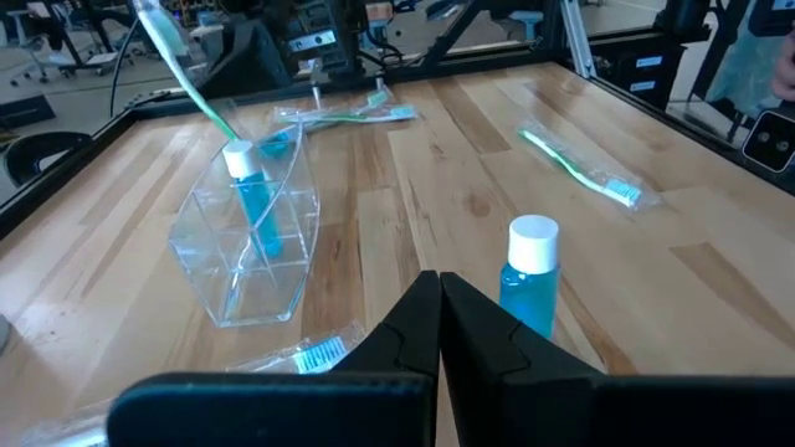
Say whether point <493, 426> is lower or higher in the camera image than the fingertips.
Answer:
lower
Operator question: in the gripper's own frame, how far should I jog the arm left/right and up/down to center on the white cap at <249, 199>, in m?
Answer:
0.130 to the left and 0.032 down
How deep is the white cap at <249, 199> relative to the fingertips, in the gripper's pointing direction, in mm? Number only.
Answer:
209
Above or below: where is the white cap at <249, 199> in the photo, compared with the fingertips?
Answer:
above
